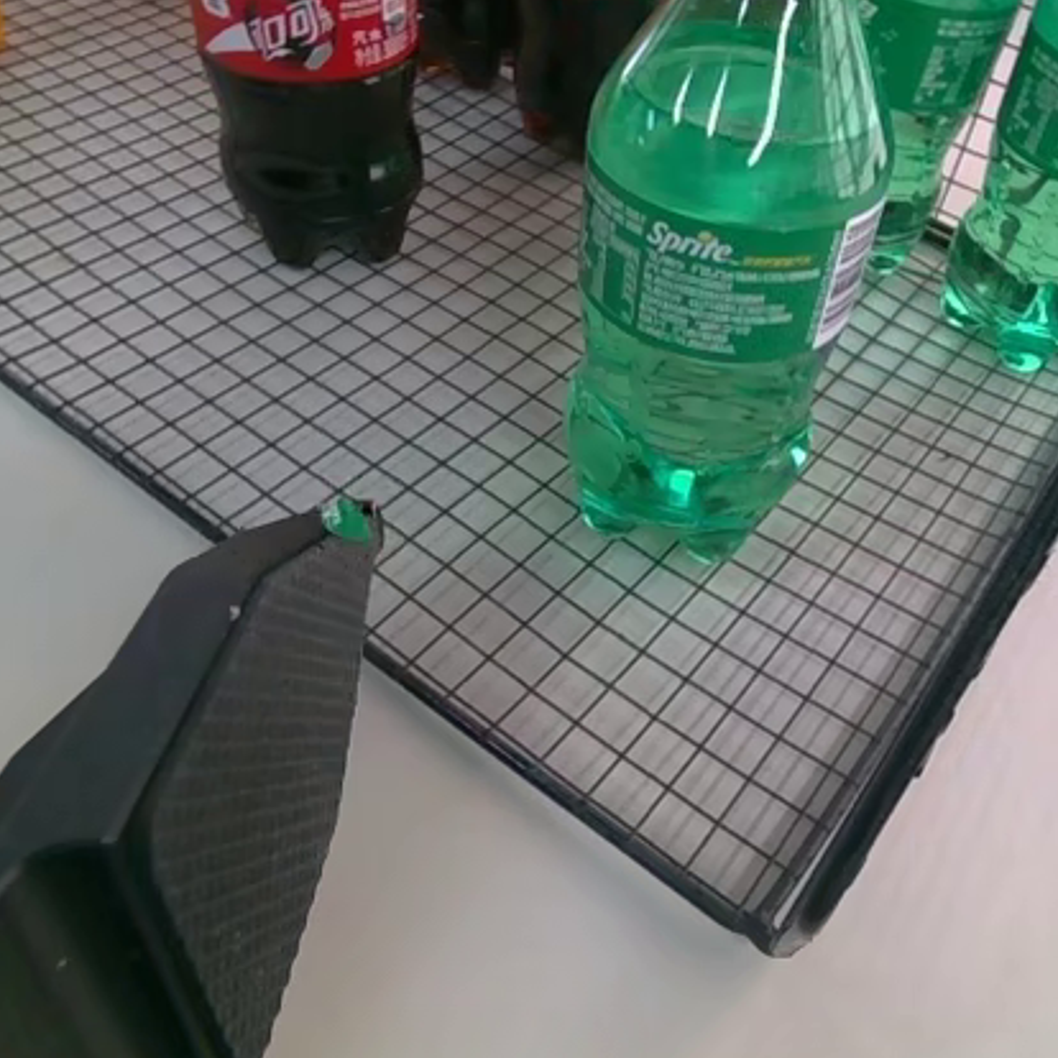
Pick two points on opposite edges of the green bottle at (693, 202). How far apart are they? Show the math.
Actual size ≈ 6.0 cm
Opposite edges: (582, 194), (878, 217)
Size in pixels = √((878 − 582)² + (217 − 194)²) = 297 px
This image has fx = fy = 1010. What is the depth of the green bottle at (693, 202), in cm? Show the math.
Distance = focal length × actual size / size in pixels = 1010 × 6.0 / 297 = 20.4 cm
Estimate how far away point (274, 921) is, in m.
0.07
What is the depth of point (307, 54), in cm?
27.1
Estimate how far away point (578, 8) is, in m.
0.34
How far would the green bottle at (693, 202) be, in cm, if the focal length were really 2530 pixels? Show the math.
Distance = focal length × actual size / size in pixels = 2530 × 6.0 / 297 = 51.1 cm
